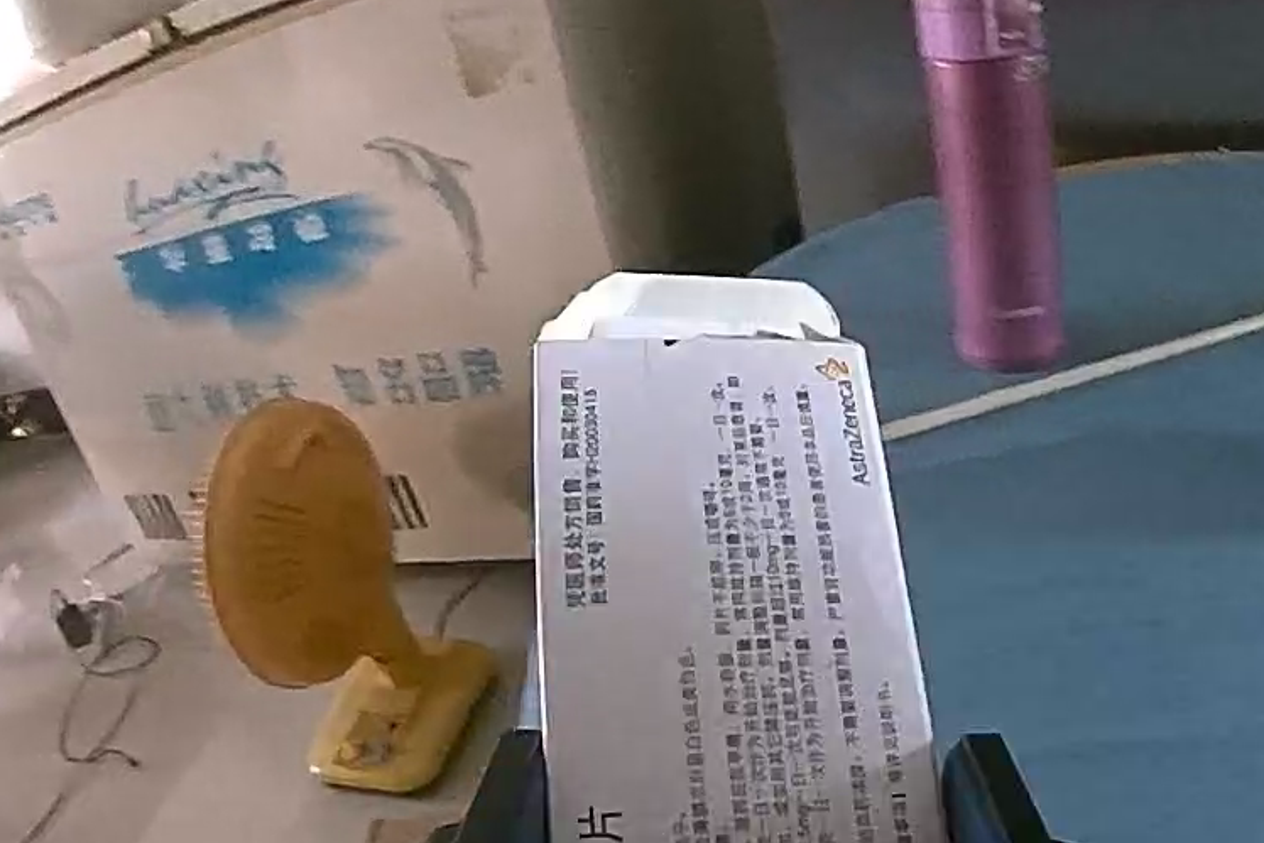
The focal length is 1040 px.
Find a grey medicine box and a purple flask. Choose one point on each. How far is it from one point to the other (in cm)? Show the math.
Grey medicine box: at (737, 737), depth ≈ 11.1 cm
Purple flask: at (991, 163), depth ≈ 49.4 cm
Difference in the image plane ≈ 23.0 cm
Depth difference = 49.4 - 11.1 = 38.3 cm
Total distance = √(difference in the image plane² + depth difference²) = √(23.0² + 38.3²) = 44.7 cm
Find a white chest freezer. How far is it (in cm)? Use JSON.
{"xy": [306, 281], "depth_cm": 123.3}
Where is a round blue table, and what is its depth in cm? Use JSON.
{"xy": [1219, 619], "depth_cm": 38.0}
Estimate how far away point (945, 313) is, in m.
0.628
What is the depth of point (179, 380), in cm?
138.0
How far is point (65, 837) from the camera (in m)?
1.208
